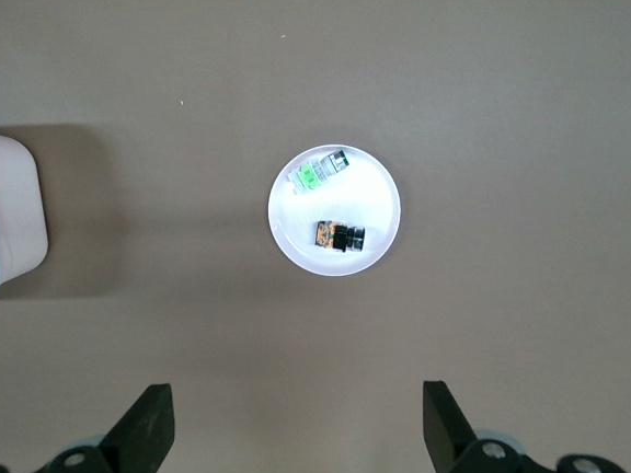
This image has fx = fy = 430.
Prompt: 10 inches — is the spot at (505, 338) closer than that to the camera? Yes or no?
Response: No.

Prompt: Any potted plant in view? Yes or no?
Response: No.

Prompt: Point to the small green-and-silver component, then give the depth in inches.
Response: (320, 171), 22.6 inches

